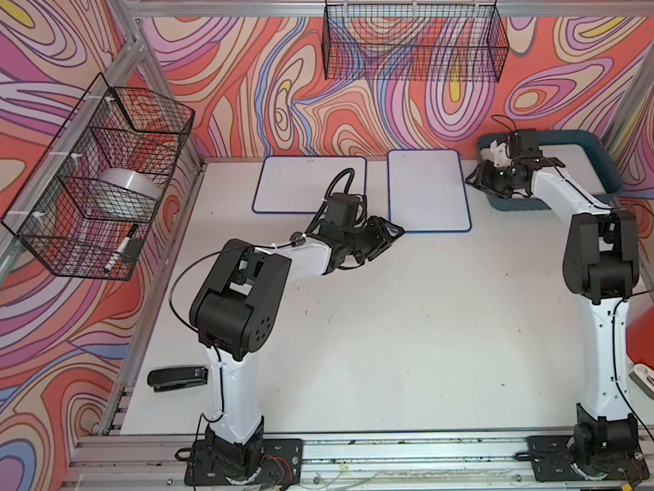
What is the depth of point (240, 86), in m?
1.079
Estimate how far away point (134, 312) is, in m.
0.967
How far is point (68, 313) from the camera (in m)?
0.767
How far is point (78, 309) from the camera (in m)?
0.787
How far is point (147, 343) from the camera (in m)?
0.892
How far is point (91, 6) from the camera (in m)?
0.823
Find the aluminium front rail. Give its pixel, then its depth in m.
(422, 465), 0.755 m
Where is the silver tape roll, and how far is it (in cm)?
(118, 194), 70.9 cm
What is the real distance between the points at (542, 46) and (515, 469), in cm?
89.4
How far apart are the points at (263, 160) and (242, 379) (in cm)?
76.8
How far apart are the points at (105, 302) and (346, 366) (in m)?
0.503
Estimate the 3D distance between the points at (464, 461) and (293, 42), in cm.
94.4
